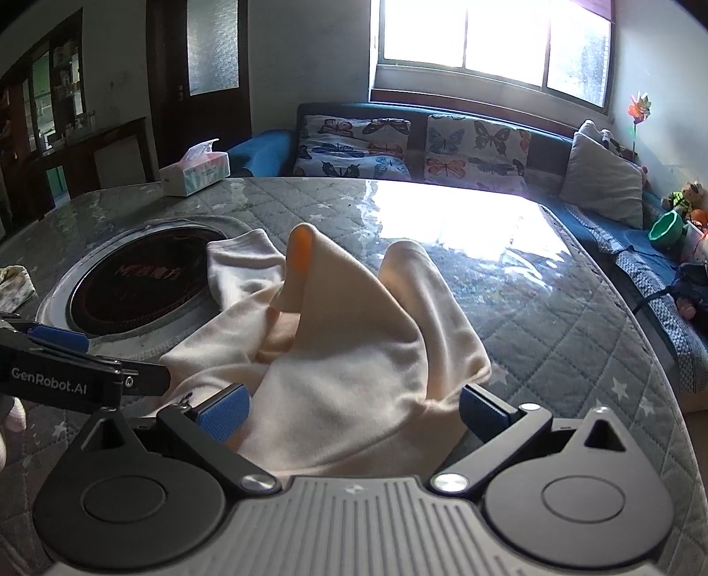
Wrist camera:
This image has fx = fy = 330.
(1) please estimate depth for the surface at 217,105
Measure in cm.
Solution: 203.4 centimeters
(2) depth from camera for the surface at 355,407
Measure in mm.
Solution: 183 millimeters
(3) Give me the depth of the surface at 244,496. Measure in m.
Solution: 0.053 meters
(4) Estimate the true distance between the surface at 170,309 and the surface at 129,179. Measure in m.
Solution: 2.900 meters
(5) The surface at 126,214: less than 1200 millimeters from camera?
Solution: yes
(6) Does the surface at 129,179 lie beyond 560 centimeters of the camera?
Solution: no
